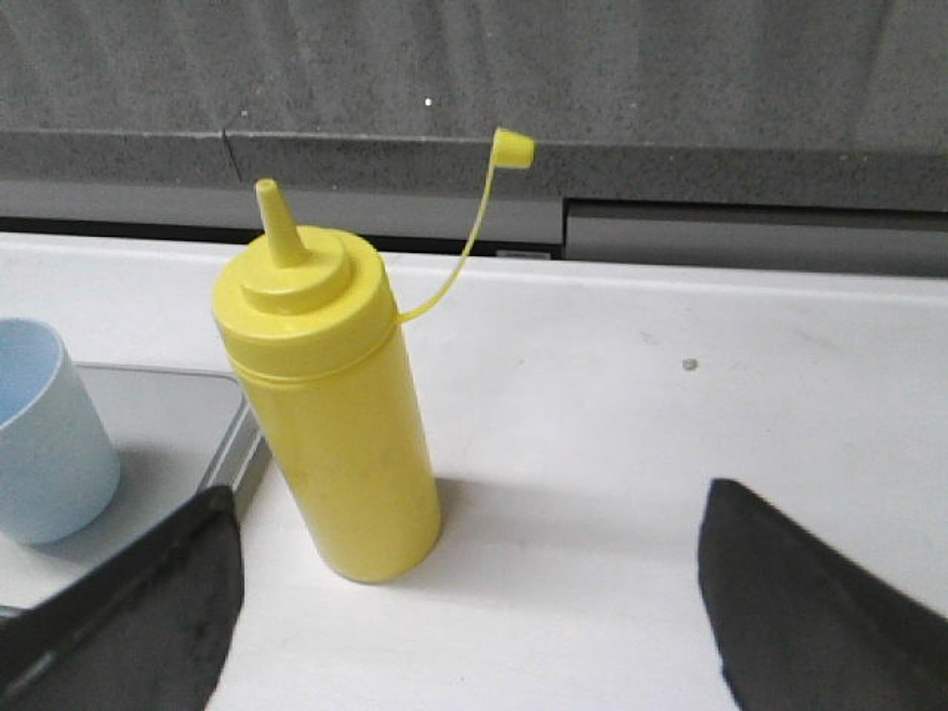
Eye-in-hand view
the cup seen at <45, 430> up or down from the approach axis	down
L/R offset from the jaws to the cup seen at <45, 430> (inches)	6.7 left
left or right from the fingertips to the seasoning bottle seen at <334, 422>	left
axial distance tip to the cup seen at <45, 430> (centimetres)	15.8
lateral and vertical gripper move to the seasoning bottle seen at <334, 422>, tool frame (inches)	2.0 left / 1.8 down
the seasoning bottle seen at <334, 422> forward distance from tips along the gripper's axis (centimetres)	13.0
